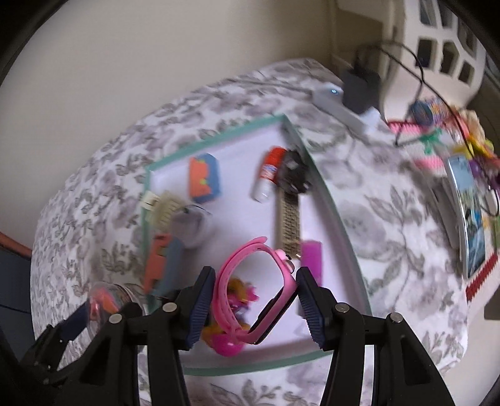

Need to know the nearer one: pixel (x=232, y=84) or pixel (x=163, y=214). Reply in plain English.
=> Looks like pixel (x=163, y=214).
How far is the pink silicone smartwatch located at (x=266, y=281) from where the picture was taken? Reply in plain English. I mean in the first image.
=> Somewhere near 19.8 cm.
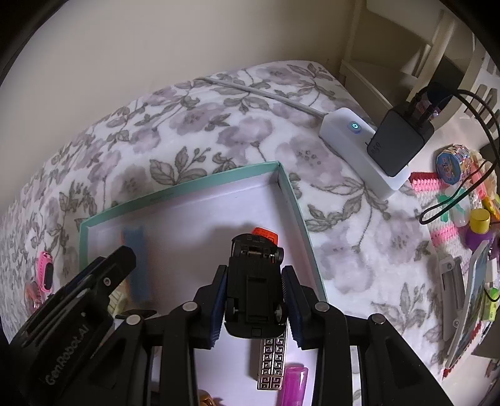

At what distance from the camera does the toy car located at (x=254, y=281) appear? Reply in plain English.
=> Its depth is about 10.3 cm.
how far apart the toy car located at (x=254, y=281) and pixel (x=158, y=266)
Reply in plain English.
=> I get 11.2 cm.
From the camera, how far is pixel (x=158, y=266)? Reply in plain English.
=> 16.6 cm from the camera.
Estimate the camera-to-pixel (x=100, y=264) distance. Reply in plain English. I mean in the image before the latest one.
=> Approximately 26.4 cm.
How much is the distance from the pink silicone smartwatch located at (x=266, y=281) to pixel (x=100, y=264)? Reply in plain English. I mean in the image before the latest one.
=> Approximately 30.2 cm.
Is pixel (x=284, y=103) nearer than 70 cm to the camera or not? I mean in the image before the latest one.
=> yes
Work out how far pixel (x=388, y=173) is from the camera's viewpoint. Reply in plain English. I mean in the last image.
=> The depth is 15.5 cm.
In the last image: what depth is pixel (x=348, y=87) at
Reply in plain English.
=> Depth: 31.7 cm.
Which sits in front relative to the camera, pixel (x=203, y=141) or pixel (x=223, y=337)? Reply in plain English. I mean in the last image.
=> Closer: pixel (x=223, y=337)
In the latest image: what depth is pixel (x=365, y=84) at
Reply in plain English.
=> 25.5 cm from the camera.
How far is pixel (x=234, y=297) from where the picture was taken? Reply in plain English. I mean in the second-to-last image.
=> The camera is 17.6 cm from pixel (x=234, y=297).
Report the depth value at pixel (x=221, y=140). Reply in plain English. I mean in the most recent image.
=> Its depth is about 21.3 cm.
